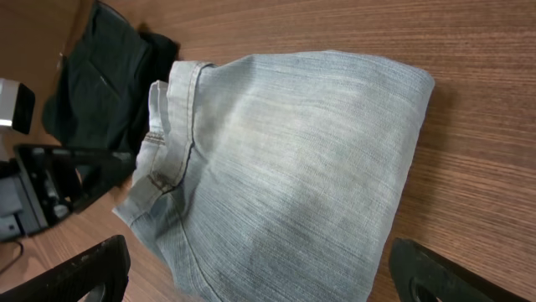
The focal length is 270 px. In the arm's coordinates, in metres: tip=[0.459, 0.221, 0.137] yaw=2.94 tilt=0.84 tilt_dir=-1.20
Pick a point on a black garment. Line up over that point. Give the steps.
Black garment: at (95, 113)
Where the gripper would land: (347, 236)
Offset right in the image ≈ -0.395 m
Offset up in the image ≈ 0.172 m
Image right, in the arm's axes = (cos(yaw), sin(yaw)) = (cos(2.94), sin(2.94)) = (-0.980, 0.200)
Image up, in the arm's axes = (-sin(yaw), cos(yaw)) = (-0.200, -0.980)
Move = offset right * image right + offset up * image up = -0.395 * (-0.980, 0.200) + 0.172 * (-0.200, -0.980) = (0.353, -0.248) m
New position = tip + move = (0.459, 0.221) + (0.353, -0.248) = (0.812, -0.027) m
Length of the move = sqrt(0.353^2 + (-0.248)^2) = 0.431 m
Lined up before moving (within 0.02 m)? 0.431 >= 0.02, so no
